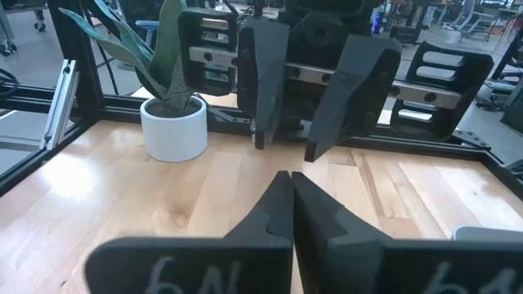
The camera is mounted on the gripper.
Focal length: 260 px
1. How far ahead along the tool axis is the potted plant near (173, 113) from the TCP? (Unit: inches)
11.6
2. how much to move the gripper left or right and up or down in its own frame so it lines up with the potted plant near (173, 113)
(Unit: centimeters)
left 14.3, then down 3.7
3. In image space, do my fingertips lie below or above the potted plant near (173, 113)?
below
